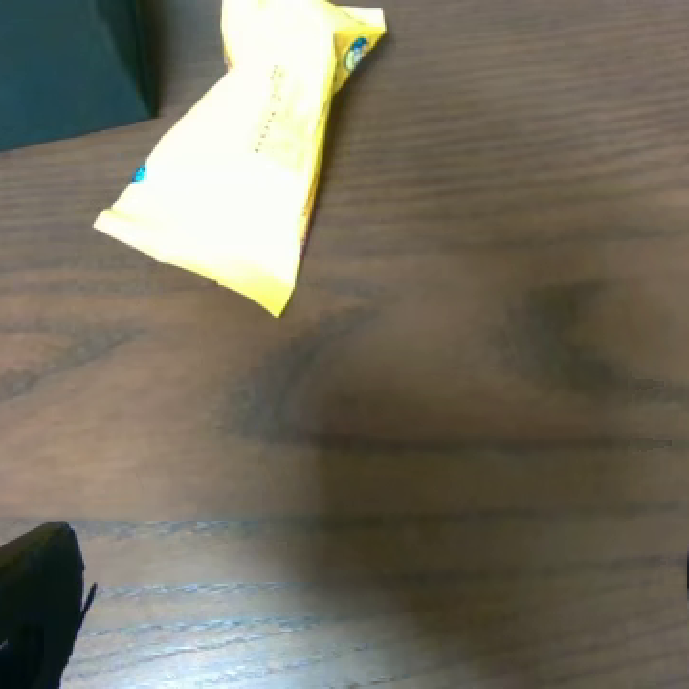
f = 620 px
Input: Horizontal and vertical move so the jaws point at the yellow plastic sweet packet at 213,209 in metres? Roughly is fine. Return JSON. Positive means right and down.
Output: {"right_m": -0.05, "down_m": -0.03}
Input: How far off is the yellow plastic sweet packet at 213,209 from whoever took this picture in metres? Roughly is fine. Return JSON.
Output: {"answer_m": 0.20}
